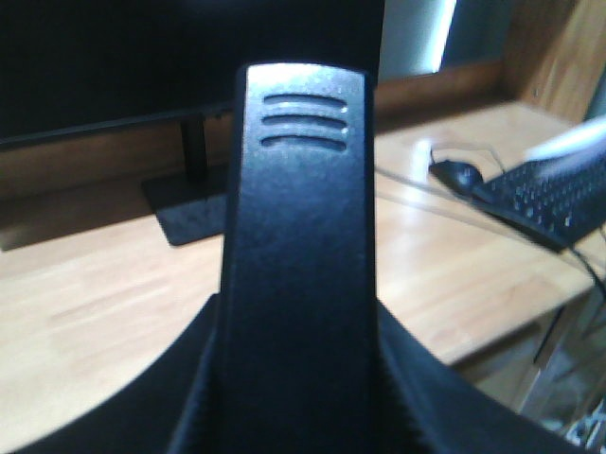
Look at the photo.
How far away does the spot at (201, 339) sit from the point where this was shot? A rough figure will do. 4 in.
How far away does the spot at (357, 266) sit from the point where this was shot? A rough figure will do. 4 in.
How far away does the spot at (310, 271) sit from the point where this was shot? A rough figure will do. 4 in.
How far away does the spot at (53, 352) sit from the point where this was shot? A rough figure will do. 19 in.
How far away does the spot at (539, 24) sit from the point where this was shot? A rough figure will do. 40 in.
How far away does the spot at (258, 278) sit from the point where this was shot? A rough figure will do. 4 in.
